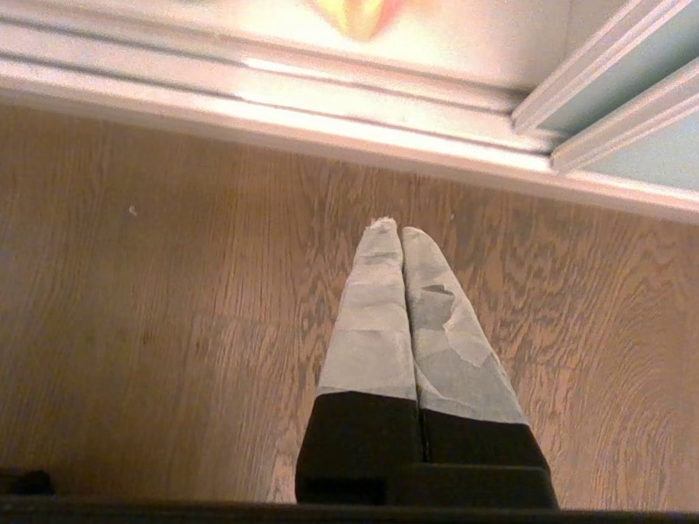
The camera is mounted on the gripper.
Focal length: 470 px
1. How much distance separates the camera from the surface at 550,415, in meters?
0.595m
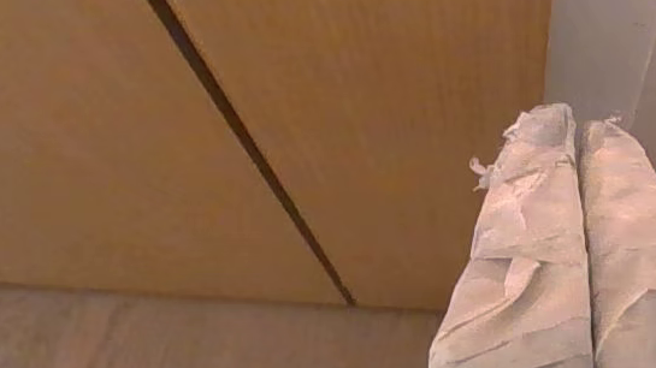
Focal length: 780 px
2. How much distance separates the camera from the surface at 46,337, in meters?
0.775m
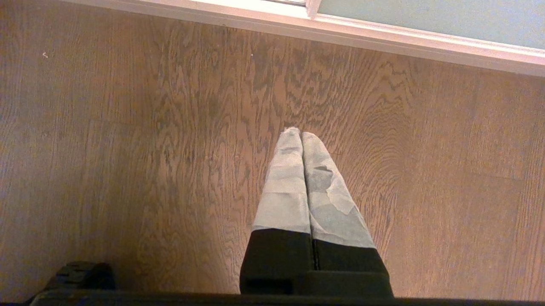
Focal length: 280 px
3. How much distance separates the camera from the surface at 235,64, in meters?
0.536m
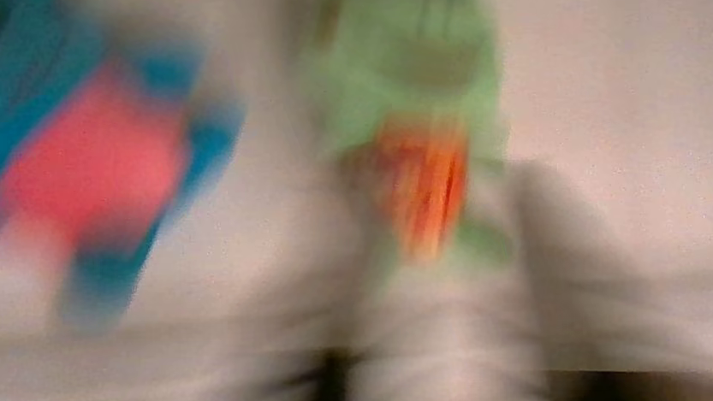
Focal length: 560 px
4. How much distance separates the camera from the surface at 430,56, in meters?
0.285m
